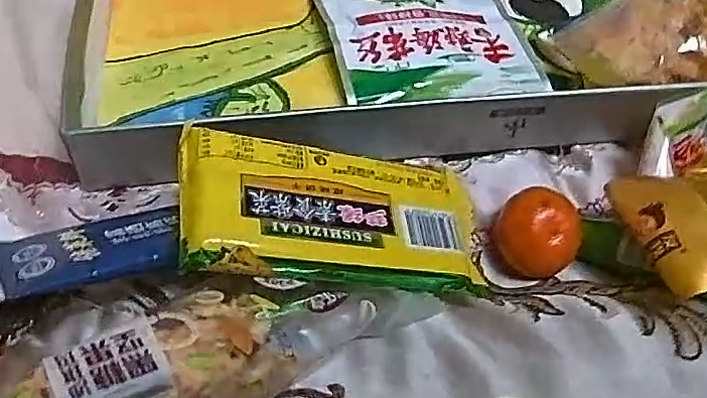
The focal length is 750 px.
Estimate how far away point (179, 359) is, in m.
0.202
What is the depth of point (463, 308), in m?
0.247
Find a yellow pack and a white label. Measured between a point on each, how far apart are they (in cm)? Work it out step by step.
Yellow pack: at (258, 205), depth ≈ 23.4 cm
White label: at (113, 373), depth ≈ 19.5 cm
Gap across the image ≈ 6.0 cm
Depth gap = 23.4 − 19.5 = 3.9 cm
Straight-line distance = √(gap across the image² + depth gap²) = √(6.0² + 3.9²) = 7.2 cm
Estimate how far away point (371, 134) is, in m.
0.291
